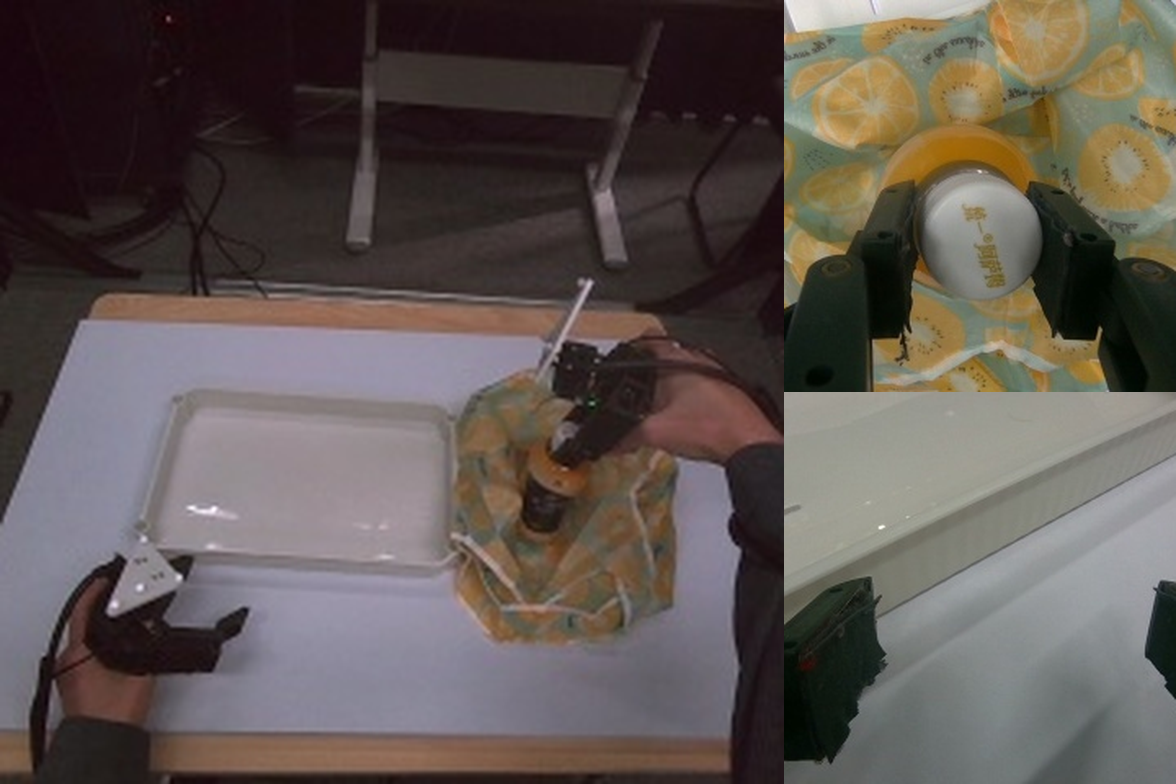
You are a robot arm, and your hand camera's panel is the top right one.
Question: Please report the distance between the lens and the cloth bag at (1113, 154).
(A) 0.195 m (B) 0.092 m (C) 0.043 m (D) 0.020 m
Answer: (A) 0.195 m

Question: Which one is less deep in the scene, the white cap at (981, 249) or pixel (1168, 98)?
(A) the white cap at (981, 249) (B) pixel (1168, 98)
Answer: (A) the white cap at (981, 249)

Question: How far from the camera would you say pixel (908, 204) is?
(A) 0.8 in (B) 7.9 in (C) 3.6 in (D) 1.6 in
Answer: (C) 3.6 in

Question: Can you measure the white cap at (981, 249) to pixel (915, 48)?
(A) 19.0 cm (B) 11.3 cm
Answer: (B) 11.3 cm

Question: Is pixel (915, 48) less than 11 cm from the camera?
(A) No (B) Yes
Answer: (A) No

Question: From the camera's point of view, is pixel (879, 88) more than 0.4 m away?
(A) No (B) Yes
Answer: (A) No

